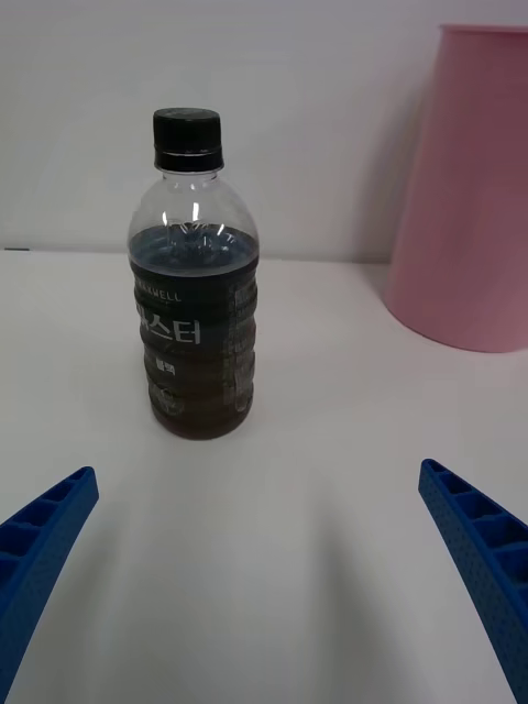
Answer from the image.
Work out how far the surface at [400, 497] is from the surface at [205, 540]. Use millimeters. approximately 114mm
Kindly provide the distance between the surface at [457, 197] and the surface at [103, 337]. Use millimeters. approximately 305mm
Give the pixel coordinates of a bottle. Don't guess: give "not visible" if it isn't shown. [195, 281]
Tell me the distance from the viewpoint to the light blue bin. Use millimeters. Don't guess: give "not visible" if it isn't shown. not visible
